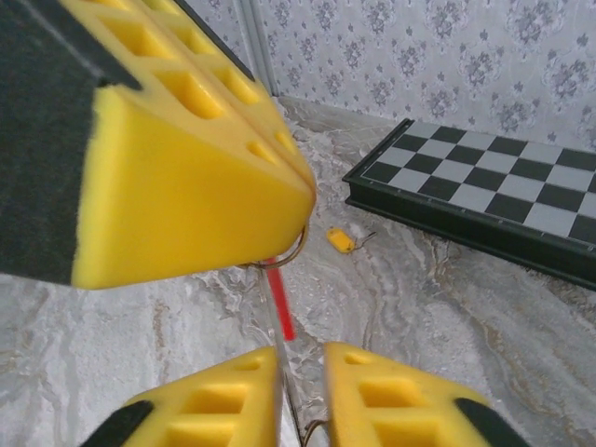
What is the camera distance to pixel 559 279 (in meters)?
0.367

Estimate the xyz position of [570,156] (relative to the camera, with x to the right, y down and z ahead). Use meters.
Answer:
(0.331, -0.082, 0.440)

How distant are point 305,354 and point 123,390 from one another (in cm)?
18.9

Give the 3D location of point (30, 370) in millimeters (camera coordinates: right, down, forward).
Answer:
(-301, 164, 403)

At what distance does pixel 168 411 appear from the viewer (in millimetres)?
62

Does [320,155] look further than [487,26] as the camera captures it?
Yes

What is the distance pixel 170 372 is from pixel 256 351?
0.332 meters

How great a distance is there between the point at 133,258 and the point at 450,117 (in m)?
0.649

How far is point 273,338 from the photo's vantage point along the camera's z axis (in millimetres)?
378

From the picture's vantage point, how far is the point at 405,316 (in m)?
0.370

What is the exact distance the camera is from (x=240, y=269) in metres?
0.460

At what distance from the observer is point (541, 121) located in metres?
0.517

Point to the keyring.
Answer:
(341, 240)

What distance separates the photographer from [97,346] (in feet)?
1.346

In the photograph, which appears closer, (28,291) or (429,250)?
(429,250)

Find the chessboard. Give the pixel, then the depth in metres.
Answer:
[483, 186], 0.430 metres

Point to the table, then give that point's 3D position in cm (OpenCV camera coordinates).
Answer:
(448, 308), at (15.1, 8.6, 36.7)

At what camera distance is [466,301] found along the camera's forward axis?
0.369 meters

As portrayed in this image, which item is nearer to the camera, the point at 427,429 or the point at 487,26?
the point at 427,429

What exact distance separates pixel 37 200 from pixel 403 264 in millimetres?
400
